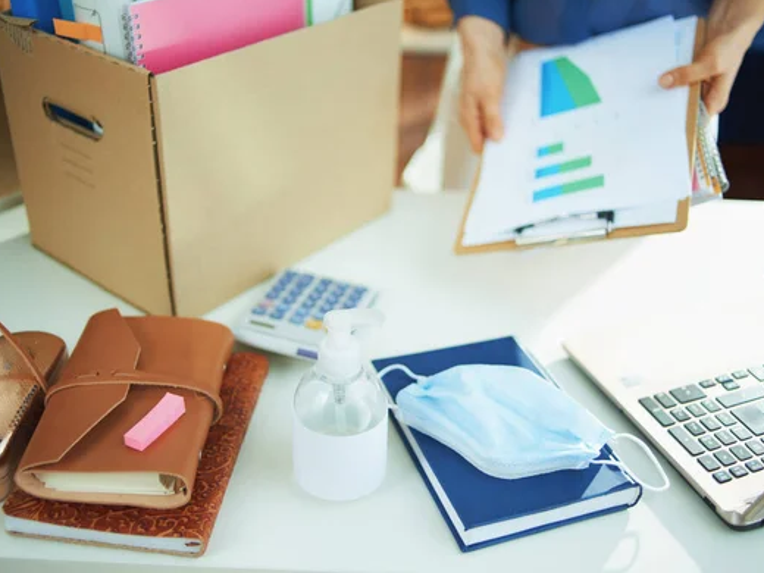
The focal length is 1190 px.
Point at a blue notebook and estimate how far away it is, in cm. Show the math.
Position in the image: (494, 495)
Opposite edges: (373, 363), (570, 522)
Apparent span = √((570 − 373)² + (522 − 363)²) = 253 px
Real span ≈ 19.2 cm
Distance from the camera = focal length × real span ÷ apparent span = 1190 × 19.2 ÷ 253 = 90.3 cm
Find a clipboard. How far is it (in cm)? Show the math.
Position in the image: (613, 232)
Opposite edges: (457, 253), (698, 135)
Apparent span = √((698 − 457)² + (253 − 135)²) = 268 px
Real span ≈ 25.5 cm
Distance from the camera = focal length × real span ÷ apparent span = 1190 × 25.5 ÷ 268 = 113.2 cm
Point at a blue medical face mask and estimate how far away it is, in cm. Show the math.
Position in the image: (509, 420)
Opposite edges: (379, 373), (664, 473)
Apparent span = √((664 − 379)² + (473 − 373)²) = 302 px
Real span ≈ 23.9 cm
Distance from the camera = focal length × real span ÷ apparent span = 1190 × 23.9 ÷ 302 = 94.2 cm
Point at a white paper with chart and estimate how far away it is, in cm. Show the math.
Position in the image: (586, 132)
Opposite edges: (463, 235), (692, 27)
Apparent span = √((692 − 463)² + (235 − 27)²) = 309 px
Real span ≈ 30.0 cm
Distance from the camera = focal length × real span ÷ apparent span = 1190 × 30.0 ÷ 309 = 115.5 cm
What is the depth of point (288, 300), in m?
1.099
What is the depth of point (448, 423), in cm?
93.8
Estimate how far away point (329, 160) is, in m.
1.199
